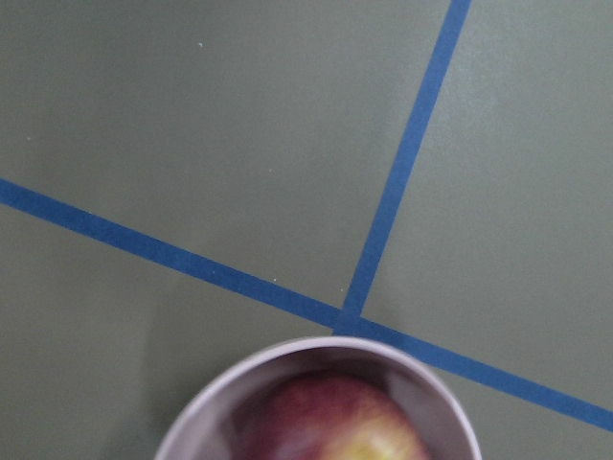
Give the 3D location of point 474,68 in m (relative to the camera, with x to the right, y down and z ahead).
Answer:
(0.065, -0.082, 0.238)

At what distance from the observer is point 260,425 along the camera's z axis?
189 mm

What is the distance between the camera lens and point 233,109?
0.219 meters

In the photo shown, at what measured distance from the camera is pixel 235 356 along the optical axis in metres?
0.217

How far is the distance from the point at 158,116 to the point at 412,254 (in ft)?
0.445

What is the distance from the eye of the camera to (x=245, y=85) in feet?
0.721

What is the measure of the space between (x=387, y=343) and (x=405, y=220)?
6.1 cm

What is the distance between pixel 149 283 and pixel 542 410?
205 mm

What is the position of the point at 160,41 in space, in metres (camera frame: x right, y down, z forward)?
(-0.086, -0.086, 0.214)

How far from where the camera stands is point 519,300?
24.0 centimetres

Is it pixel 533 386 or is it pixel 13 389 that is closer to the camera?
pixel 13 389

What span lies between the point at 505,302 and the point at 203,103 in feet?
0.581

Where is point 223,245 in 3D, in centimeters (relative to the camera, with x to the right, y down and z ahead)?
(-5.7, 0.7, 21.7)

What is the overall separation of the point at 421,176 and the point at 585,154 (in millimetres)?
92

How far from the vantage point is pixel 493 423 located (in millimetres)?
237

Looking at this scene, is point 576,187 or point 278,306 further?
point 576,187

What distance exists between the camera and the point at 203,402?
17.2cm

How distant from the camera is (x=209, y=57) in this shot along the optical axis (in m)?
0.217

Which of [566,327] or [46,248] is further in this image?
[566,327]

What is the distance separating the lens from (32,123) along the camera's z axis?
20.5 cm

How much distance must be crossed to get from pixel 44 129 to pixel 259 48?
102mm
